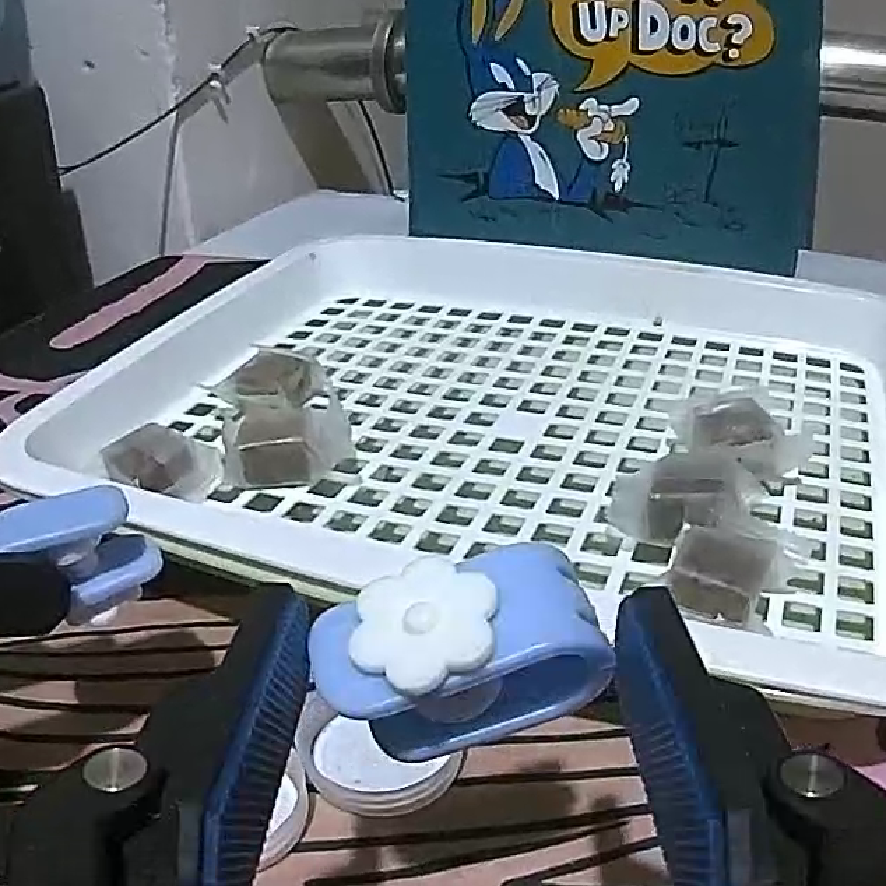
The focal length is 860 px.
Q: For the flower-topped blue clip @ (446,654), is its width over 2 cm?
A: Yes.
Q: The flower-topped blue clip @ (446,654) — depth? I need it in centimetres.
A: Around 11.0 cm.
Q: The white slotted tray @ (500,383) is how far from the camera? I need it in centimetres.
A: Around 35.3 cm.
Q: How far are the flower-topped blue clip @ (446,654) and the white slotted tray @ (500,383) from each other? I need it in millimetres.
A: Around 247 mm.
